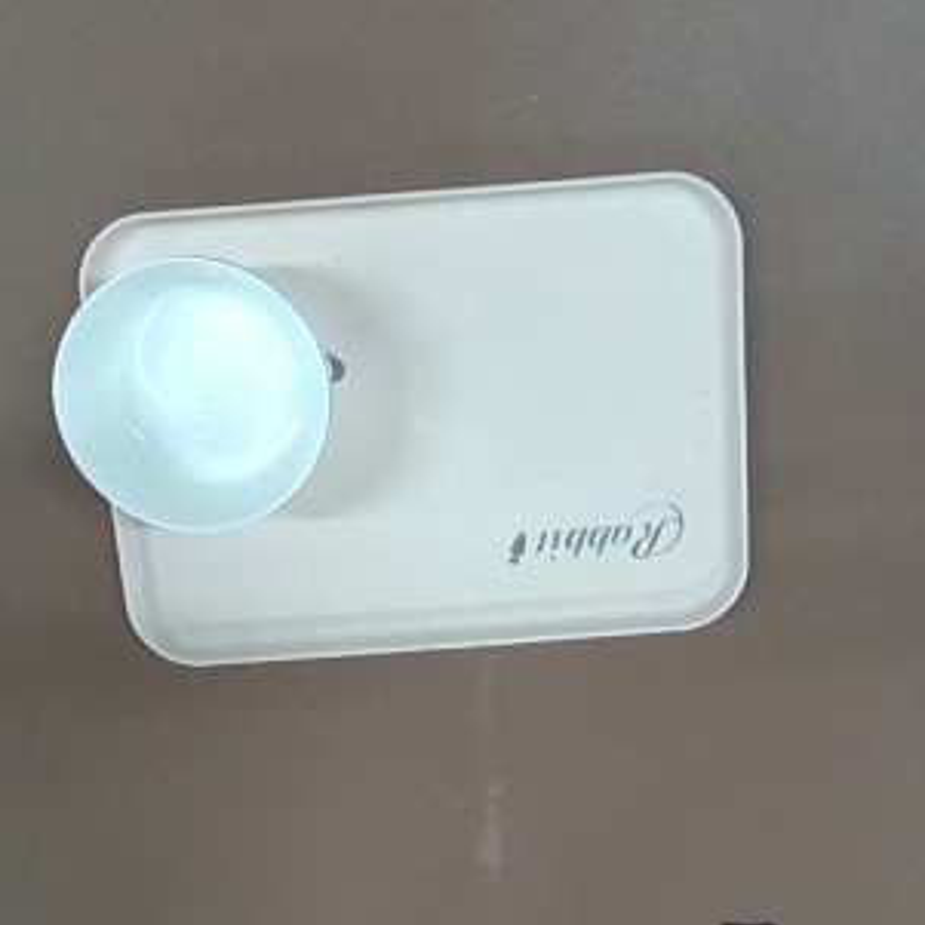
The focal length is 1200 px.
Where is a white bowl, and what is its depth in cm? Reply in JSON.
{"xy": [188, 382], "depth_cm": 55.3}
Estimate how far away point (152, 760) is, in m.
0.62
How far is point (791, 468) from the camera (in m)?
0.58
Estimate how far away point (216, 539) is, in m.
0.59
